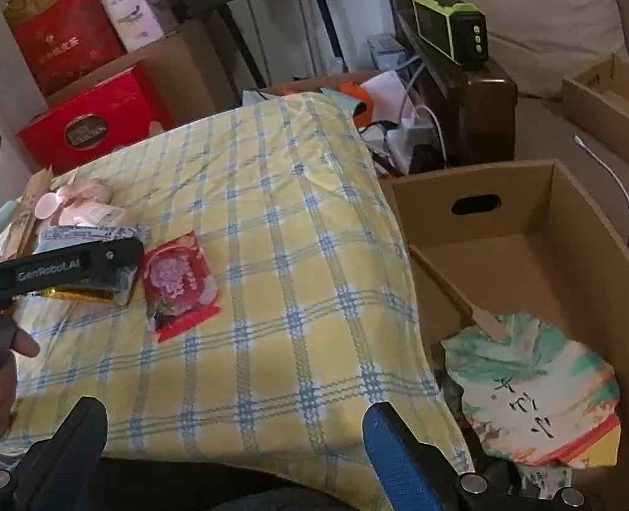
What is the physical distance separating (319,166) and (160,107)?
0.60 metres

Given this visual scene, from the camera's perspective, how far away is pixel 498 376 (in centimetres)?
30.3

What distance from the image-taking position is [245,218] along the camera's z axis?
0.896 feet

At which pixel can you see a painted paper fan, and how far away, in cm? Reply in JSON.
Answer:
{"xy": [531, 384], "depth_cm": 29.4}

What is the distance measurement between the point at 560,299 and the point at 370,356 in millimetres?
345

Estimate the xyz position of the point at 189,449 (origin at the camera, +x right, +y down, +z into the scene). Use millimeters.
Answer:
(-55, 89, 153)

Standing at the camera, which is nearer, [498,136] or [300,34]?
[498,136]

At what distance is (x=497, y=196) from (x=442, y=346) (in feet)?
0.72

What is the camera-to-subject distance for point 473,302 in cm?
41.6

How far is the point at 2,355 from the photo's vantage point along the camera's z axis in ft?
0.46

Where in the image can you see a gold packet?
(71, 294)

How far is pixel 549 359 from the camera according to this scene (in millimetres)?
315

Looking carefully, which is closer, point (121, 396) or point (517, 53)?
point (121, 396)

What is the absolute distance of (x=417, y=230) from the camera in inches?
18.67

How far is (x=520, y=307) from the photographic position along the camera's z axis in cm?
39.4

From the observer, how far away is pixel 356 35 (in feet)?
3.37

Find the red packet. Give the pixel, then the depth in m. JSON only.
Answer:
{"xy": [180, 284], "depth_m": 0.228}

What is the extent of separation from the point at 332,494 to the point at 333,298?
10.1cm

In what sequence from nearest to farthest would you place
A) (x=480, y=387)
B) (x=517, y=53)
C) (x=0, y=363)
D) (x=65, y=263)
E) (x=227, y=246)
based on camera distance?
(x=0, y=363)
(x=65, y=263)
(x=227, y=246)
(x=480, y=387)
(x=517, y=53)

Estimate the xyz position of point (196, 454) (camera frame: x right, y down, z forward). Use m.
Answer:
(-0.052, 0.092, 0.153)

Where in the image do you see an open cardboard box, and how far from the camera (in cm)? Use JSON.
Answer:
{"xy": [525, 197], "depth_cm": 43.3}
